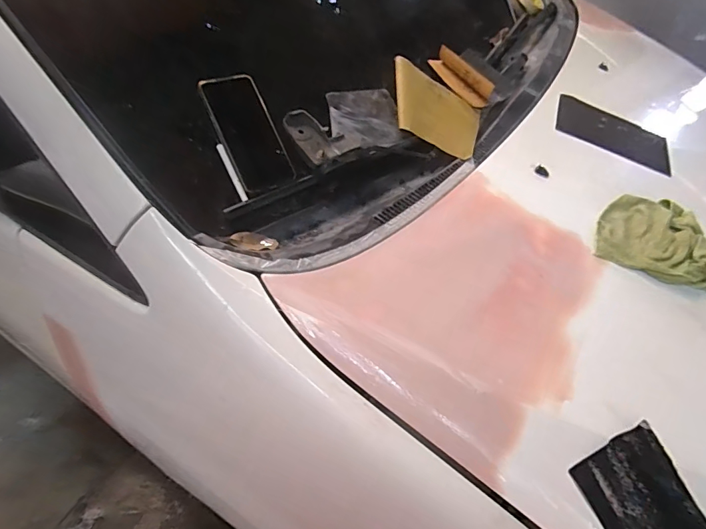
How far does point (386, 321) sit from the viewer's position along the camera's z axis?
0.532 meters

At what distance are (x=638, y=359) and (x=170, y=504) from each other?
1391 mm

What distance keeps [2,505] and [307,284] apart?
1.525 metres

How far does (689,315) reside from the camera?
628mm

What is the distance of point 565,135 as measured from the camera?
818 millimetres

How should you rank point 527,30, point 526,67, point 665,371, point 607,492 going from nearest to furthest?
point 607,492 → point 665,371 → point 526,67 → point 527,30

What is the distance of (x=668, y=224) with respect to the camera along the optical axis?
68.9 centimetres

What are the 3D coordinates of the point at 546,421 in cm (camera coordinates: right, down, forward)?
(21.9, 17.8, 50.0)

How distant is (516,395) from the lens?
50.9cm

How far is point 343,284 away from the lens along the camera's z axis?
0.548m

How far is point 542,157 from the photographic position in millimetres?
763

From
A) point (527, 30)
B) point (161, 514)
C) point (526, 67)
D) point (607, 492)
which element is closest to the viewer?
point (607, 492)

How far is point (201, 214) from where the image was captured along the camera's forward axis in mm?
561

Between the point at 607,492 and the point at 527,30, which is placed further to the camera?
the point at 527,30

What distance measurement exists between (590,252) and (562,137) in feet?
0.874

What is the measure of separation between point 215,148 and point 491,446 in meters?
0.496

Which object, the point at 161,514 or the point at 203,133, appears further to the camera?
the point at 161,514

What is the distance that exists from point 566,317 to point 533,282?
0.197 ft

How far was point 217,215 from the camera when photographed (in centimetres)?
56.4

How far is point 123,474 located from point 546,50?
175.1 cm

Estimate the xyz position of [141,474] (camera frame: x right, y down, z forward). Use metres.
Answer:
(-0.684, 0.680, 1.421)

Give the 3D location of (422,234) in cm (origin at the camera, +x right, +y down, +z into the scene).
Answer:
(9.7, -4.2, 61.2)
